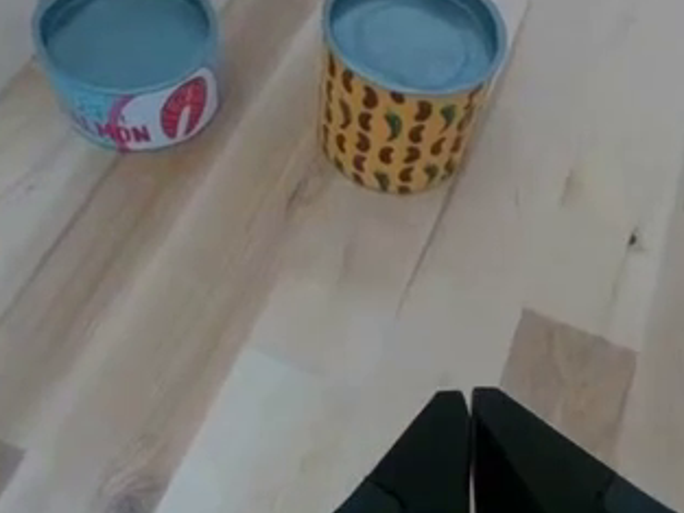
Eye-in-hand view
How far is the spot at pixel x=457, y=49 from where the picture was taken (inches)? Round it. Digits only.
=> 10
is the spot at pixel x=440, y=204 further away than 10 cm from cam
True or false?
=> True
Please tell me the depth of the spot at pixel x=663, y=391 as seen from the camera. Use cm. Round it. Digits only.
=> 25
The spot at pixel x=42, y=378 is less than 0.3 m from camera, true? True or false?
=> True
